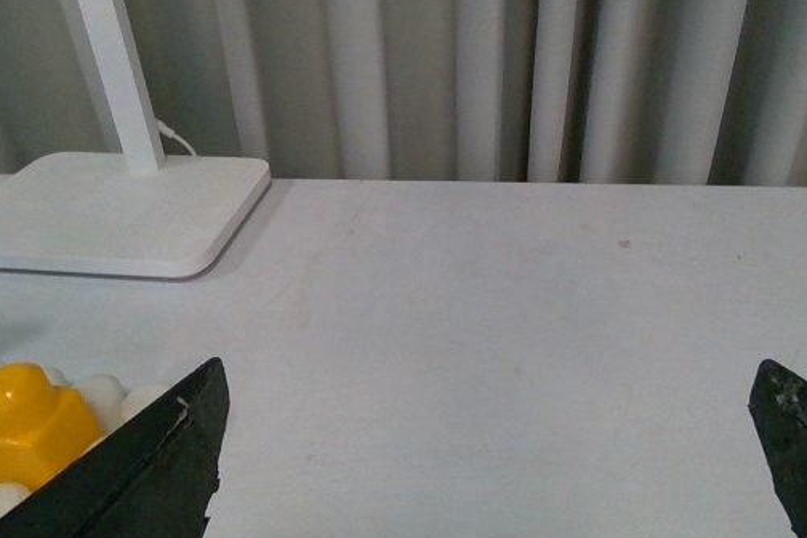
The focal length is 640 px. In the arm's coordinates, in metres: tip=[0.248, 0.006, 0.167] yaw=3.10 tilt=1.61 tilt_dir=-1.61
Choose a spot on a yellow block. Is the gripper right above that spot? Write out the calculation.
Yellow block: at (2, 425)
Where the gripper would land: below the image
Gap right in the image ≈ -0.169 m
Gap up in the image ≈ 0.097 m
Image right, in the arm's axes = (cos(yaw), sin(yaw)) = (cos(3.10), sin(3.10)) = (-0.999, 0.042)
Image up, in the arm's axes = (-sin(yaw), cos(yaw)) = (-0.042, -0.999)
Move = gap right × image right + gap up × image up = -0.169 × (-0.999, 0.042) + 0.097 × (-0.042, -0.999) = (0.165, -0.104) m
New position = tip + move = (0.248, 0.006) + (0.165, -0.104) = (0.413, -0.098) m
Distance to move = √(0.165² + (-0.104)²) = 0.195 m
Lined up (within 0.02 m)? 0.195 ≥ 0.02, so no
